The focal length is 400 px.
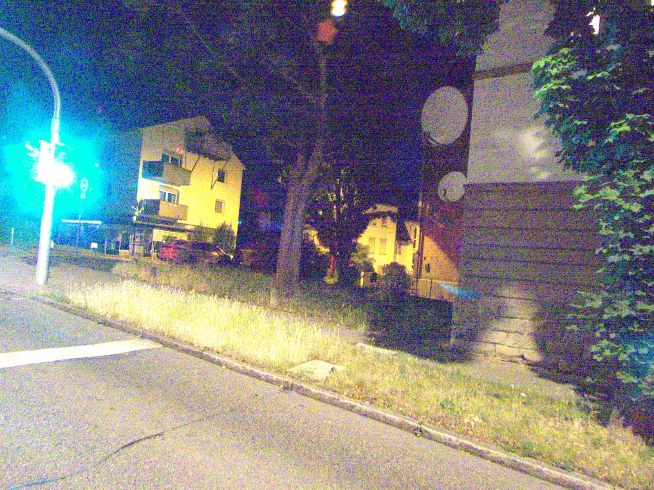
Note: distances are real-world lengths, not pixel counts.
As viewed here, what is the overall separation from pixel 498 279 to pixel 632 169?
11.0 ft

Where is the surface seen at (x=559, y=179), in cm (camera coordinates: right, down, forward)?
(383, -104, 677)

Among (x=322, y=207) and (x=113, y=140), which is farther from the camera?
(x=113, y=140)

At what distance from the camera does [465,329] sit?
7168 mm

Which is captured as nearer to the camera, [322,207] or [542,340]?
[542,340]

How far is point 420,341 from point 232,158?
1283 inches

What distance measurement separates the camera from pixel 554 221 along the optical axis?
672cm

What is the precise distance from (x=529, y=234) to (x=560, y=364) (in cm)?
206

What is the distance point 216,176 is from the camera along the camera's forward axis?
3558cm

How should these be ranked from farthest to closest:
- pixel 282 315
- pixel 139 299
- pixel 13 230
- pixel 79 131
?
pixel 79 131, pixel 13 230, pixel 282 315, pixel 139 299

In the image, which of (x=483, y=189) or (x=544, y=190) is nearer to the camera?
(x=544, y=190)

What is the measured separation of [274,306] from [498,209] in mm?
5490

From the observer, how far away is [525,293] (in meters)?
6.84

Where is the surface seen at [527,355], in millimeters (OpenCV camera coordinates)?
(3300, 1755, 6697)

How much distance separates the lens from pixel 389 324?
8779 mm

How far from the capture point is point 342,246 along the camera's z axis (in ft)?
73.2

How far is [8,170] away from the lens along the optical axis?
3717cm

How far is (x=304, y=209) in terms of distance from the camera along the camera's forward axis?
1210 centimetres

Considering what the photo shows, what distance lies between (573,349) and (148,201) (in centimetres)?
2887

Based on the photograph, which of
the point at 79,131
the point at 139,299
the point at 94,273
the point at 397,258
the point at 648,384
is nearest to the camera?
the point at 648,384

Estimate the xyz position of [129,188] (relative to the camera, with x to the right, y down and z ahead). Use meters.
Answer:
(-14.57, -4.02, 29.48)

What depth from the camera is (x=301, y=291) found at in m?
11.7

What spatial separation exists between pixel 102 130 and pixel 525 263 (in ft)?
117
